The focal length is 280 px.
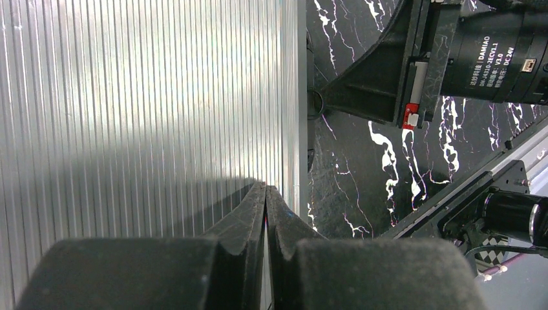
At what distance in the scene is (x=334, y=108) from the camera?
9.75 inches

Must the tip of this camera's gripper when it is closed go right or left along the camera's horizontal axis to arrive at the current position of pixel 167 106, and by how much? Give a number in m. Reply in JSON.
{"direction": "left", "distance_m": 0.044}

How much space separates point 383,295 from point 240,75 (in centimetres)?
12.8

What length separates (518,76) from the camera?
16.7 centimetres

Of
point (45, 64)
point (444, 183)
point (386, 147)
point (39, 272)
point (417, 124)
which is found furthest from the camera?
point (444, 183)

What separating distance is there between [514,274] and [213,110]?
0.560m

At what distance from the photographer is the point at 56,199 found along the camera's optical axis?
0.372ft

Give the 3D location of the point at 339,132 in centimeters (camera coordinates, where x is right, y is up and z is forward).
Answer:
(7.3, 2.7, 29.0)

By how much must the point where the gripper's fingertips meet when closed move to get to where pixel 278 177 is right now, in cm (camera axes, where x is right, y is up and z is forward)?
(0.7, 0.7, 0.4)

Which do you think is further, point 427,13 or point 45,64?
point 427,13

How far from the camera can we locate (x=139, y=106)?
0.124 meters

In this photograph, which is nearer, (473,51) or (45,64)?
(45,64)

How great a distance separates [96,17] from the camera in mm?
114

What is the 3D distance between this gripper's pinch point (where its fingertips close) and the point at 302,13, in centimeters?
9.9

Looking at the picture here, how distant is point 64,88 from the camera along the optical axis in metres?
0.112

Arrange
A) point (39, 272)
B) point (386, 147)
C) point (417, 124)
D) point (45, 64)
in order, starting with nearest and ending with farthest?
point (39, 272)
point (45, 64)
point (417, 124)
point (386, 147)

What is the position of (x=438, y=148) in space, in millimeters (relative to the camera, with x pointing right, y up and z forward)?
(217, 12, 354)

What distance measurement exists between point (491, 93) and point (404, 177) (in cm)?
16.7

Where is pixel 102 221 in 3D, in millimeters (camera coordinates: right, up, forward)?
(-73, -28, 121)

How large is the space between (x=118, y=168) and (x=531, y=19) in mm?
238

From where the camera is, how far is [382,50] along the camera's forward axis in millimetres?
201

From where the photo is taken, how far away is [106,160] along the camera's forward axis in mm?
120

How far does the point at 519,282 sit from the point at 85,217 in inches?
24.21

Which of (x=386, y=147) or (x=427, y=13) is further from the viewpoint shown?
(x=386, y=147)

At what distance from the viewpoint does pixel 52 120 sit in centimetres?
11.1

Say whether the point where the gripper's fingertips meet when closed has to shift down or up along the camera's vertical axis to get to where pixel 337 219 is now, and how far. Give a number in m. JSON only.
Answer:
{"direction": "down", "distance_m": 0.048}

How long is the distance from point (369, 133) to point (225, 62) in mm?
216
